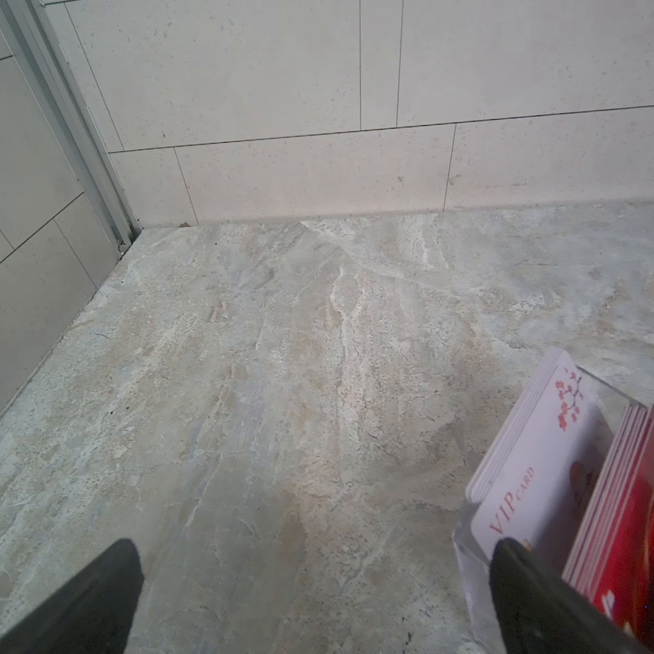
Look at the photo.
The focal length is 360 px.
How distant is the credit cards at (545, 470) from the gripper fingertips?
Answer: about 10.2 centimeters
